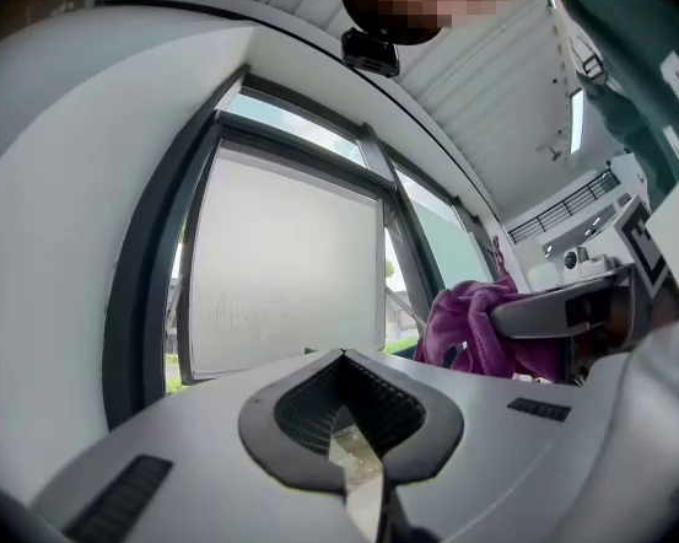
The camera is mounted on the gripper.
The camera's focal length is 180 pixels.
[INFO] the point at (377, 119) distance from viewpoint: 109.1 centimetres
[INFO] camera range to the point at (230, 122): 42.7 centimetres
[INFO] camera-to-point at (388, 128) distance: 116.6 centimetres
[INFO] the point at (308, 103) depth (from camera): 89.2 centimetres
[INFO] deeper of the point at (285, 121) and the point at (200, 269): The point at (285, 121)
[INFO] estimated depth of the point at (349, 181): 74.3 centimetres
